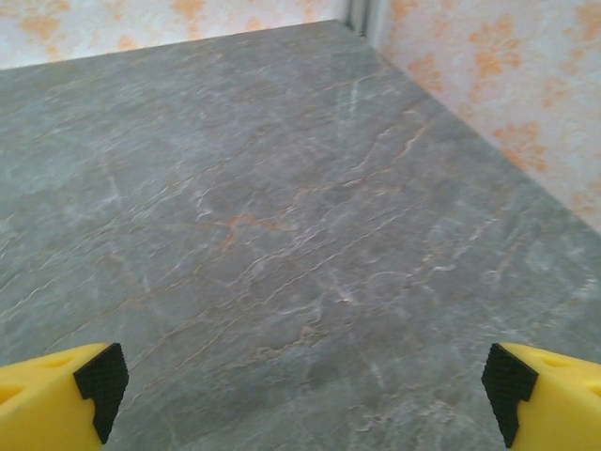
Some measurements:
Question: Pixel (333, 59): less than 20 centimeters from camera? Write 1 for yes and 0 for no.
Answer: 0

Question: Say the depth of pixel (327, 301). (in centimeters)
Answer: Around 19.3 centimeters.

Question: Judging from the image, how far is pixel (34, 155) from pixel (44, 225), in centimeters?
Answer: Approximately 7.5 centimeters.

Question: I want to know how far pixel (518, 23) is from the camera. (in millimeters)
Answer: About 292 millimeters.

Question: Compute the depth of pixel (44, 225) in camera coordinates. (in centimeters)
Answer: Somewhere near 21.9 centimeters.

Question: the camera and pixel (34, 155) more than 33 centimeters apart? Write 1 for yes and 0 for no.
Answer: 0

